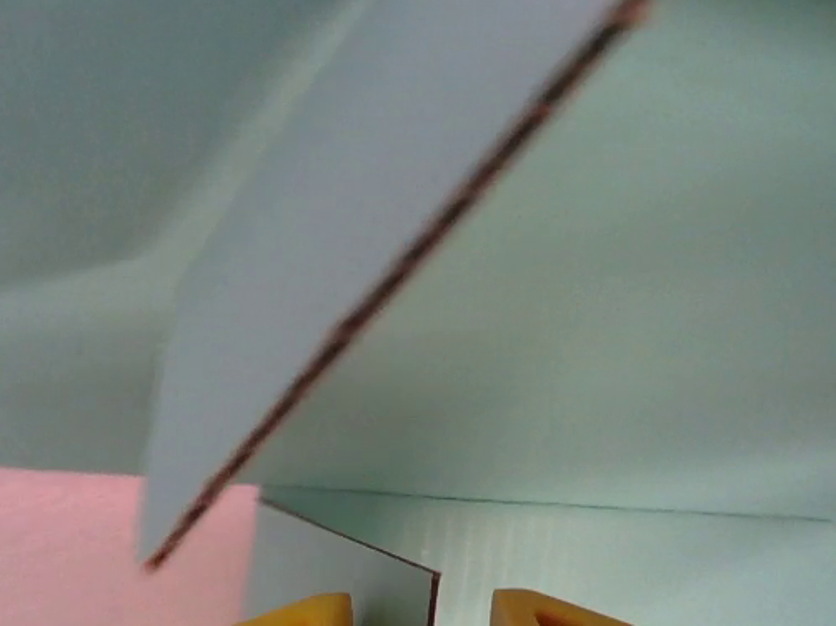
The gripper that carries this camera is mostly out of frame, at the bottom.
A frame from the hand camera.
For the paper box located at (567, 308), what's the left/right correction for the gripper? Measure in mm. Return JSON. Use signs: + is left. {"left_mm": -34}
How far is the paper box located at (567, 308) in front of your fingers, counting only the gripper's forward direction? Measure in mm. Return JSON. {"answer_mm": 80}
